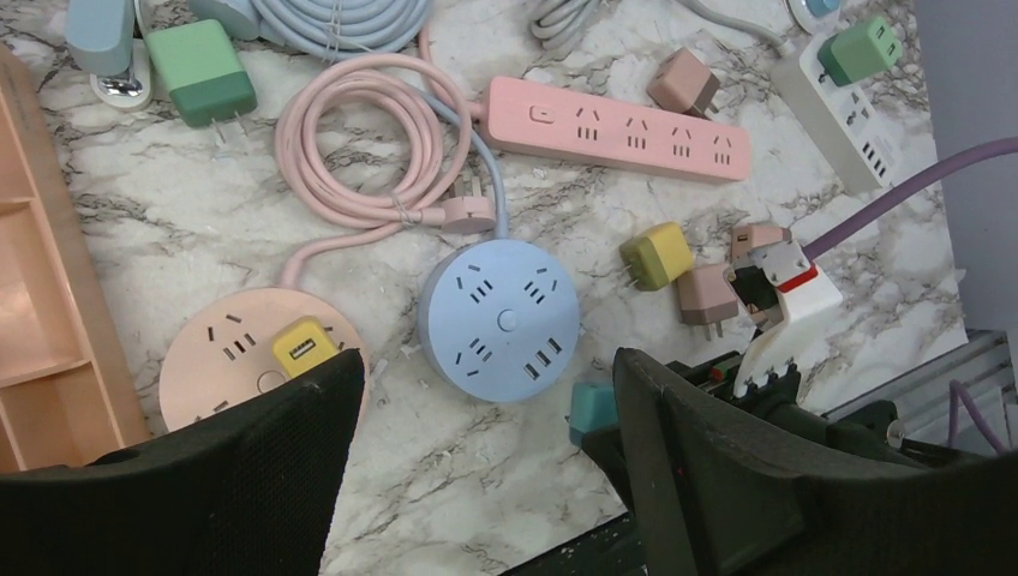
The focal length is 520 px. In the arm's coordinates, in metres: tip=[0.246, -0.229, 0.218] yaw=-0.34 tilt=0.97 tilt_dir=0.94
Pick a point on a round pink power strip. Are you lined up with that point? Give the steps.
Round pink power strip: at (221, 366)
Where the gripper would land, going straight down: (378, 332)
Gap right in the image ≈ -0.088 m
Gap up in the image ≈ -0.015 m
Image right, in the arm's axes = (cos(yaw), sin(yaw)) = (cos(-0.34), sin(-0.34)) = (0.943, -0.333)
Image up, in the arm's axes = (-sin(yaw), cos(yaw)) = (0.333, 0.943)
Move = gap right · image right + gap up · image up = -0.088 · (0.943, -0.333) + (-0.015) · (0.333, 0.943) = (-0.088, 0.015) m
Target = tip + move = (0.246, -0.229) + (-0.088, 0.015) = (0.158, -0.214) m
Distance to move = √((-0.088)² + 0.015²) = 0.089 m
Lined up (within 0.02 m)? 0.089 ≥ 0.02, so no
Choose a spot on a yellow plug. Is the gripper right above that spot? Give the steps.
Yellow plug: at (301, 345)
Where the gripper would land, going straight down: (378, 332)
Gap right in the image ≈ -0.048 m
Gap up in the image ≈ -0.002 m
Image right, in the arm's axes = (cos(yaw), sin(yaw)) = (cos(-0.34), sin(-0.34)) = (0.943, -0.333)
Image up, in the arm's axes = (-sin(yaw), cos(yaw)) = (0.333, 0.943)
Move = gap right · image right + gap up · image up = -0.048 · (0.943, -0.333) + (-0.002) · (0.333, 0.943) = (-0.046, 0.014) m
Target = tip + move = (0.246, -0.229) + (-0.046, 0.014) = (0.200, -0.215) m
Distance to move = √((-0.046)² + 0.014²) = 0.048 m
Lined up (within 0.02 m)? 0.048 ≥ 0.02, so no
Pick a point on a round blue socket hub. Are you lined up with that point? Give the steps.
Round blue socket hub: at (499, 303)
Where the gripper would land, going straight down: (378, 332)
Gap right in the image ≈ 0.074 m
Gap up in the image ≈ 0.020 m
Image right, in the arm's axes = (cos(yaw), sin(yaw)) = (cos(-0.34), sin(-0.34)) = (0.943, -0.333)
Image up, in the arm's axes = (-sin(yaw), cos(yaw)) = (0.333, 0.943)
Move = gap right · image right + gap up · image up = 0.074 · (0.943, -0.333) + 0.020 · (0.333, 0.943) = (0.076, -0.006) m
Target = tip + move = (0.246, -0.229) + (0.076, -0.006) = (0.322, -0.235) m
Distance to move = √(0.076² + (-0.006)²) = 0.076 m
Lined up (within 0.02 m)? 0.076 ≥ 0.02, so no
